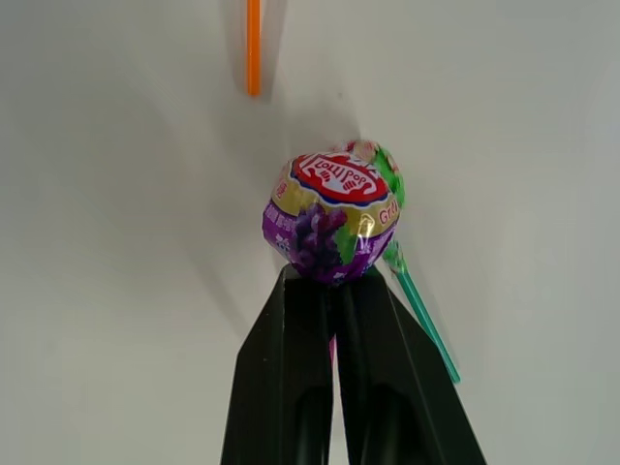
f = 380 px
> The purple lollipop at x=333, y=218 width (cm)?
2.7 cm
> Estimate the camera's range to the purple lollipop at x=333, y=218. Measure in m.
0.075 m
